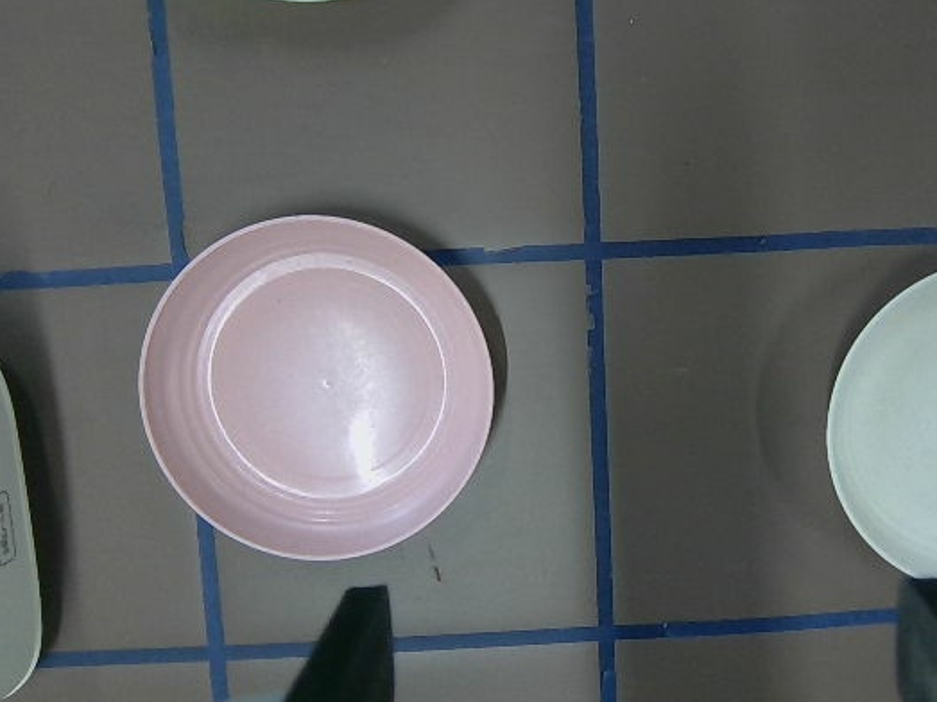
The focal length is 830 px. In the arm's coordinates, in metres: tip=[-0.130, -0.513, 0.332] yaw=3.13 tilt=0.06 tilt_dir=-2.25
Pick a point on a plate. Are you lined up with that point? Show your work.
Plate: pixel (316, 380)
Where the gripper would land: (580, 357)
Gap right in the image: about -0.159 m
Gap up in the image: about -0.011 m
Image right, in the arm's axes = (cos(yaw), sin(yaw)) = (cos(3.13), sin(3.13)) = (-1.000, 0.012)
Image up, in the arm's axes = (-sin(yaw), cos(yaw)) = (-0.012, -1.000)
Move = gap right * image right + gap up * image up = -0.159 * (-1.000, 0.012) + (-0.011) * (-0.012, -1.000) = (0.159, 0.009) m
New position = tip + move = (-0.130, -0.513) + (0.159, 0.009) = (0.029, -0.504) m
Distance to move = sqrt(0.159^2 + 0.009^2) = 0.159 m
Lined up (within 0.02 m)? 0.159 >= 0.02, so no
